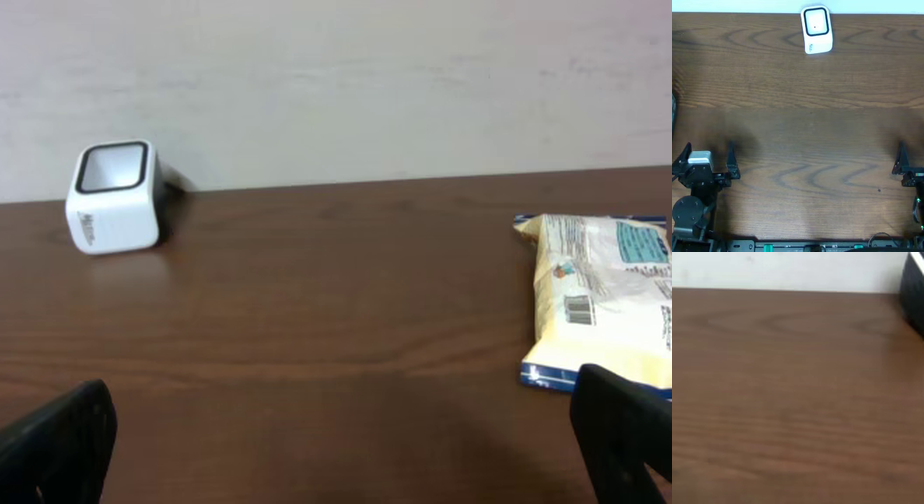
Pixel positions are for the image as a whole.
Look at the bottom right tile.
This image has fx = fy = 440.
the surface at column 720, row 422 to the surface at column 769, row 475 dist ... 67 millimetres.
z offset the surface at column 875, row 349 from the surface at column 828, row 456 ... 153 millimetres.
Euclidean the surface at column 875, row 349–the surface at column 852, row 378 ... 71 millimetres.
